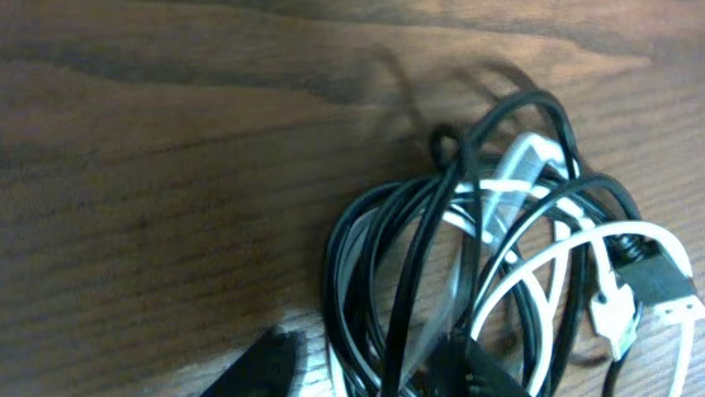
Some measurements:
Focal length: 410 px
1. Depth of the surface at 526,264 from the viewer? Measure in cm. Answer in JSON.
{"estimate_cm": 11.1}
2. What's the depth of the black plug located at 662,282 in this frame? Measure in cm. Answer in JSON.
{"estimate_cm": 12.0}
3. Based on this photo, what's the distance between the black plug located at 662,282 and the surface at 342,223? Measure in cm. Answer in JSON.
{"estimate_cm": 10.0}
